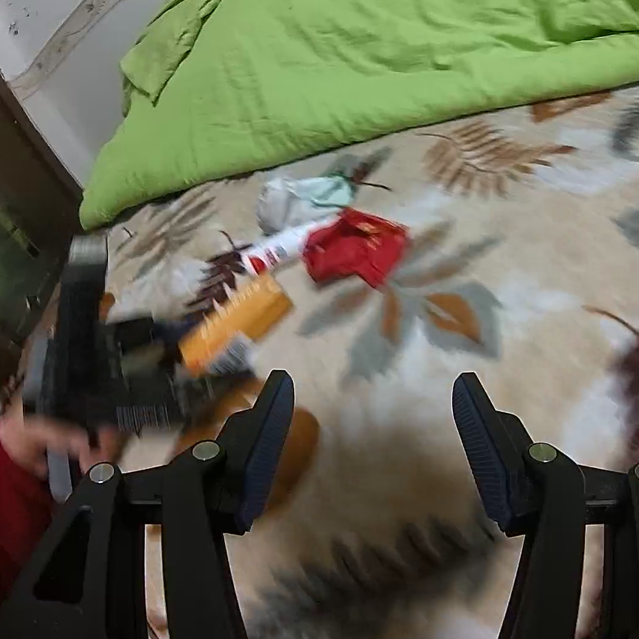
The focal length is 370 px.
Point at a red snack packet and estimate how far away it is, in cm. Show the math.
Pixel: (363, 246)
Opposite edges: (309, 236), (395, 265)
Apparent span = √((395 - 309)² + (265 - 236)²) = 91 px
Physical span ≈ 7.1 cm
Depth = focal length × physical span / apparent span = 370 × 7.1 / 91 = 28.9 cm
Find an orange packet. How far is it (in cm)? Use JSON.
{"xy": [222, 339], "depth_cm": 27.3}
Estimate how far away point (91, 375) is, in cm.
17.2
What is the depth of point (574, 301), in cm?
21.7
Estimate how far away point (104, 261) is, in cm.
16.8
